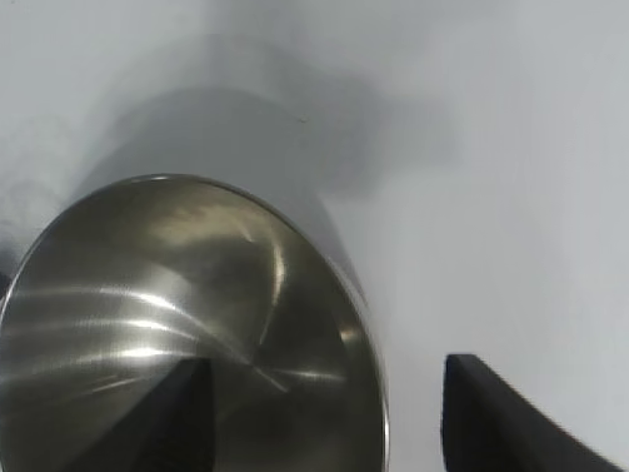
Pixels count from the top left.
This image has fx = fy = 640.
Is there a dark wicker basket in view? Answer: no
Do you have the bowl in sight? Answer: yes
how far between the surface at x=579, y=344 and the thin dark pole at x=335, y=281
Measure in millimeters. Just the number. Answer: no thin dark pole in view
